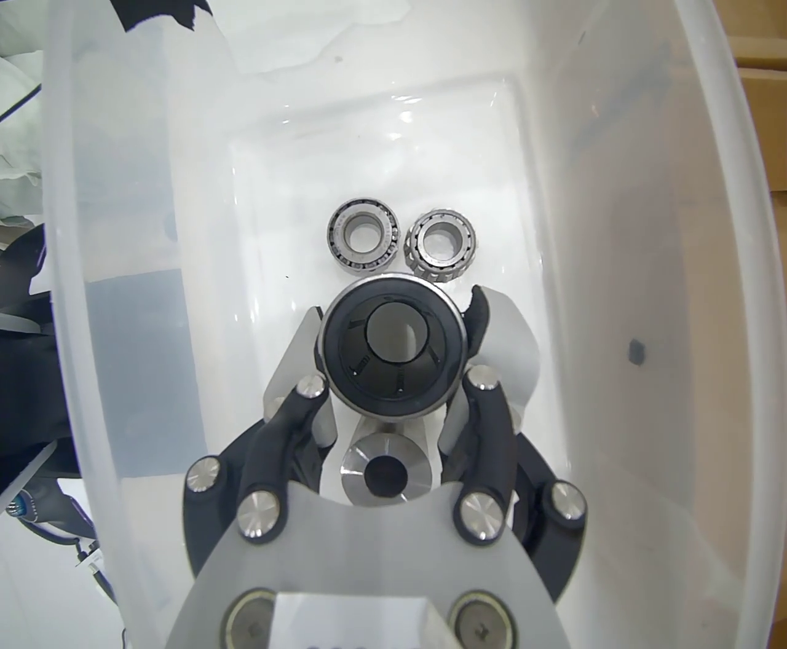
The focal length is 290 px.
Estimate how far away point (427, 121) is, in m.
0.161
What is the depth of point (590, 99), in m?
0.106
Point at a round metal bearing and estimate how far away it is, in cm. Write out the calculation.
Pixel: (359, 215)
Opposite edges: (327, 236), (399, 236)
Apparent span = 399 − 327 = 72 px
Actual span ≈ 3.7 cm
Distance = focal length × actual span / apparent span = 290 × 3.7 / 72 = 14.9 cm
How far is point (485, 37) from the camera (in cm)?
15.3
